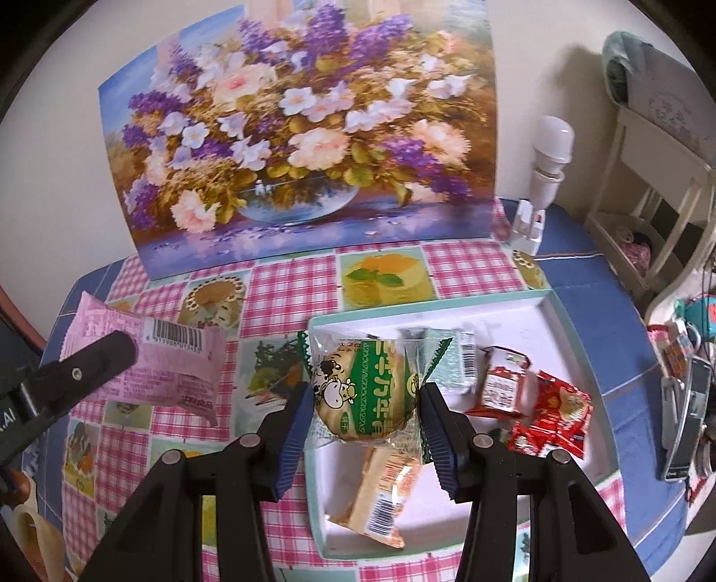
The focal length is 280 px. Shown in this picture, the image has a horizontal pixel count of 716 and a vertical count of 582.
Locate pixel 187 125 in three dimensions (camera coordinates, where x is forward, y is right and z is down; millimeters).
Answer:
(250, -240, -261)

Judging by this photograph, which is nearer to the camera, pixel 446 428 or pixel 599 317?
pixel 446 428

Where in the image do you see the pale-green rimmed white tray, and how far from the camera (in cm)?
(574, 341), 24.6 cm

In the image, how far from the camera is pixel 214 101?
9.36 inches

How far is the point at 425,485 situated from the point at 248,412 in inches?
7.48

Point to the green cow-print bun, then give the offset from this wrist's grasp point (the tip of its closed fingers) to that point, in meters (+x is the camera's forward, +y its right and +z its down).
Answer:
[365,394], offset (-0.011, 0.000, -0.002)

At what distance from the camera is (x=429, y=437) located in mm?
99

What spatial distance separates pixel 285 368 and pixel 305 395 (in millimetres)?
190

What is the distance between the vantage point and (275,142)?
0.289 meters

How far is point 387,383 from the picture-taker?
12.0 centimetres

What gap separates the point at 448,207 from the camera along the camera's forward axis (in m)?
0.356

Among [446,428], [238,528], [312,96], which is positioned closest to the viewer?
[238,528]

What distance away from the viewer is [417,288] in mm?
338

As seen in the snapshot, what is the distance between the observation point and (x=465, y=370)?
0.783 ft

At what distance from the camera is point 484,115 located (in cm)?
26.8

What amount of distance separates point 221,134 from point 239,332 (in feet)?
0.876

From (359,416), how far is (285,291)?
0.268 meters

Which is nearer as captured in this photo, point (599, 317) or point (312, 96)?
point (312, 96)

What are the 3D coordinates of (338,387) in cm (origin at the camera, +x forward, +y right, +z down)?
(12.0, -1.1, 3.2)
